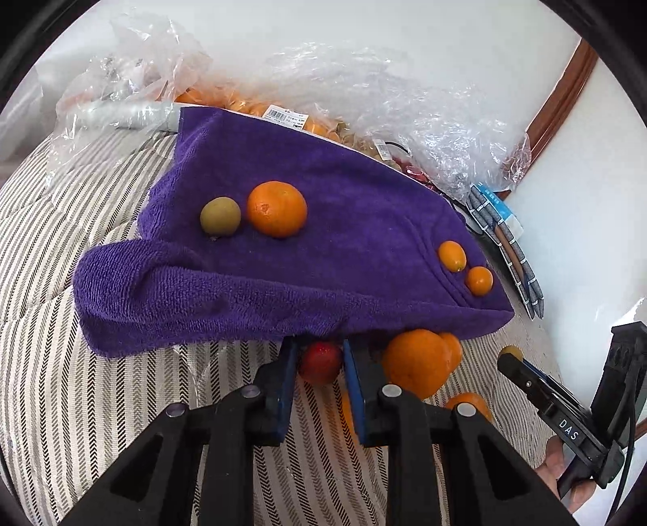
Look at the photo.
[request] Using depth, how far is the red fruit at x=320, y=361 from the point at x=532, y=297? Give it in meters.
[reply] 0.469 meters.
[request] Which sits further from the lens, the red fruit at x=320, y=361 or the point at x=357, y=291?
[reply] The point at x=357, y=291.
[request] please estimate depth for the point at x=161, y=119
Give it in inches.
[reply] 6.7 inches.
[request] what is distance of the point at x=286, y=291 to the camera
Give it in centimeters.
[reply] 10.4 centimeters.
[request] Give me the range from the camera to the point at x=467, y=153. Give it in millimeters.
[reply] 315 millimeters.
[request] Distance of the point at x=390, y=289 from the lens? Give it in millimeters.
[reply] 188 millimeters.
